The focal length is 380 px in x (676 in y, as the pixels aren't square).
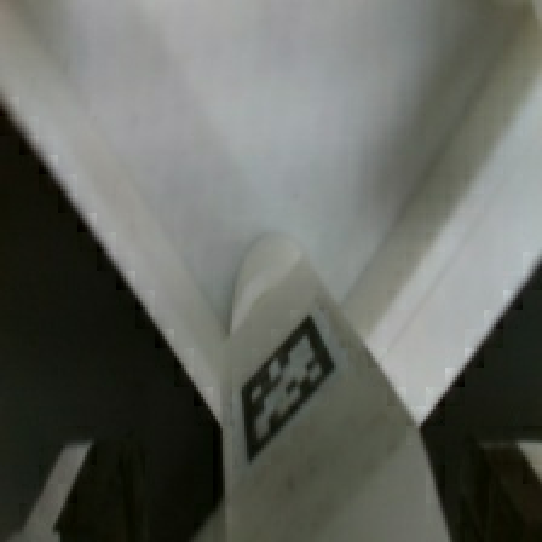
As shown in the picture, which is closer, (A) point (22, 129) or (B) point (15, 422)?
(A) point (22, 129)

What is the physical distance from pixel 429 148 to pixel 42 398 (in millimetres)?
163

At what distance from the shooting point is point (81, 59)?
0.437 ft

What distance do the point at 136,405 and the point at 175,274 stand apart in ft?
0.130

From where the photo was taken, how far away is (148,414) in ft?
0.525

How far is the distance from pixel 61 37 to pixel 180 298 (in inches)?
2.54

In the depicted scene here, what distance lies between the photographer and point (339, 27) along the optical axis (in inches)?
5.38

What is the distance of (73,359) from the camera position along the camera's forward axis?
154 mm

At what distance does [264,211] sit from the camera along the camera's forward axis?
14.6 cm

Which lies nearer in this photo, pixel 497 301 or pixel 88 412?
pixel 497 301

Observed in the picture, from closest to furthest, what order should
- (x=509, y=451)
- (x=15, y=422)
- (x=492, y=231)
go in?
1. (x=509, y=451)
2. (x=492, y=231)
3. (x=15, y=422)

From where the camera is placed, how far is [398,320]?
0.421ft

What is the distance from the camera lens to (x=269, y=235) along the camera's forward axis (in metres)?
0.147

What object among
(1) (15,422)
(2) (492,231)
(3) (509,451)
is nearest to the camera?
(3) (509,451)

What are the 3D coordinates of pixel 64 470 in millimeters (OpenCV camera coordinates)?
(-41, 22, 74)

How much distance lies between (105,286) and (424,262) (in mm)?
118

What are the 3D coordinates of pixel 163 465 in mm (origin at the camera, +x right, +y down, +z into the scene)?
(-48, 48, 165)

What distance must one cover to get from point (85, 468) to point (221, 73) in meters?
0.089

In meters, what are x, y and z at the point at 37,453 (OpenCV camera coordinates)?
(-0.099, 0.044, 0.161)

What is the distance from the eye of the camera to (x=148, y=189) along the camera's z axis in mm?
142

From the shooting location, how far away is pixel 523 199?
123 millimetres

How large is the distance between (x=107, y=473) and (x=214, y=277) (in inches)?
3.00
